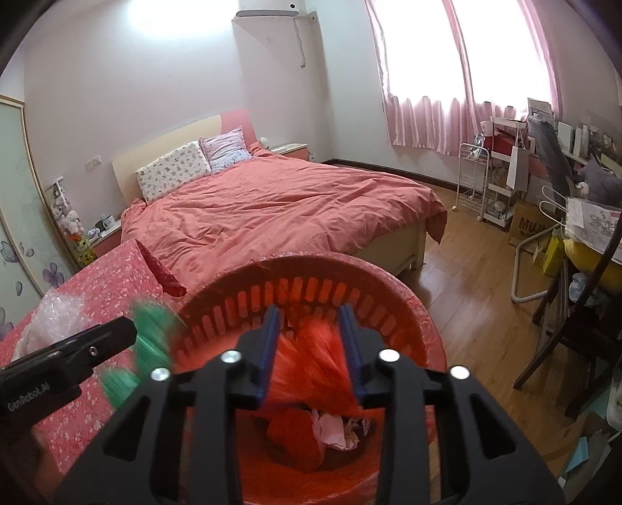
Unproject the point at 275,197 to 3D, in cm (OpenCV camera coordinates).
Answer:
(-16.6, -27.6, 113.9)

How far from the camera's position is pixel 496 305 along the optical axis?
2.907ft

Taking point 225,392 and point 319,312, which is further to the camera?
point 319,312

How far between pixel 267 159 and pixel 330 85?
1532mm

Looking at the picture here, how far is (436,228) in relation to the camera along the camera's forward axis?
106.5 cm

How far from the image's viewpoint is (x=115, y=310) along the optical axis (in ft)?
0.778

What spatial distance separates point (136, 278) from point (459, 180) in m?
2.110

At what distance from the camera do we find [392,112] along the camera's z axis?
6.519 ft

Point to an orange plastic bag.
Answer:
(311, 365)

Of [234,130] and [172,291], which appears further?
[234,130]

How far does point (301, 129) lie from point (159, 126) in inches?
65.81

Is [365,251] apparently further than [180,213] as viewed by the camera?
No

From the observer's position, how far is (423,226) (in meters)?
1.088

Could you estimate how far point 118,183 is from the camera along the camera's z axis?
5.290ft

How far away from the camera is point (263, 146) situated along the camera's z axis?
2.351m

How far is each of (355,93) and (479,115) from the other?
4.732ft

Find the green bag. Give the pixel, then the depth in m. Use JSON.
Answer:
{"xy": [150, 342], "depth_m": 0.137}

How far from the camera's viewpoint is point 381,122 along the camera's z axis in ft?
7.228

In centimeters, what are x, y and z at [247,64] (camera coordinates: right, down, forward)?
(-67.3, -205.6, 192.6)
